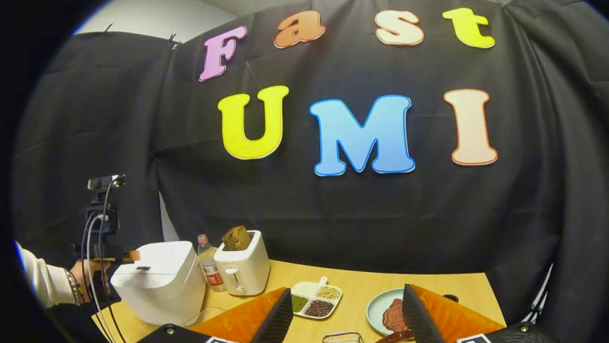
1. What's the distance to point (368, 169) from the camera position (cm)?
71.3
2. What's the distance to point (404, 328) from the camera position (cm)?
35.1
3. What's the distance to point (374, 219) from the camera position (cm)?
71.2
